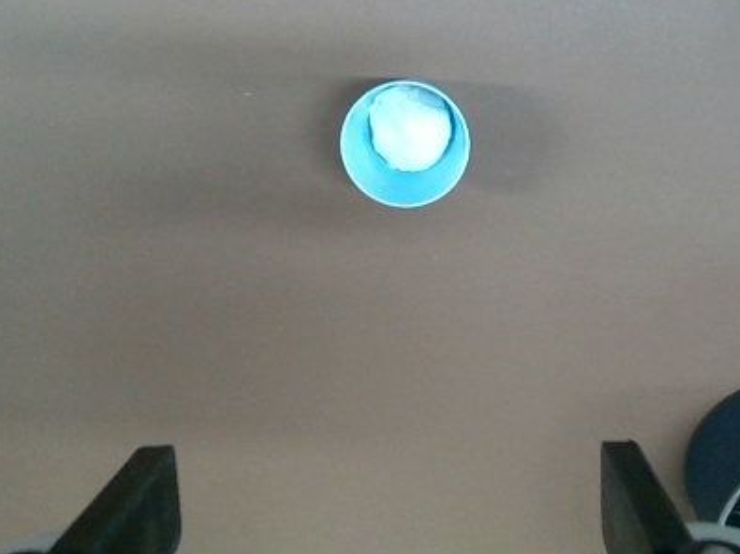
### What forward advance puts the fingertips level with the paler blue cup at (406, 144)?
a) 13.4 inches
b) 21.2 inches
a

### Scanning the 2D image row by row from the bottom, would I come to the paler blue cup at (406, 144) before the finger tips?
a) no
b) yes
a

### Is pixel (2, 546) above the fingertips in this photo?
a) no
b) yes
a

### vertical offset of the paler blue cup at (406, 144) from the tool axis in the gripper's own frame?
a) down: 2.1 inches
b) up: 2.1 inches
b

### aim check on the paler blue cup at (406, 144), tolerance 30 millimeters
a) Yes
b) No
b

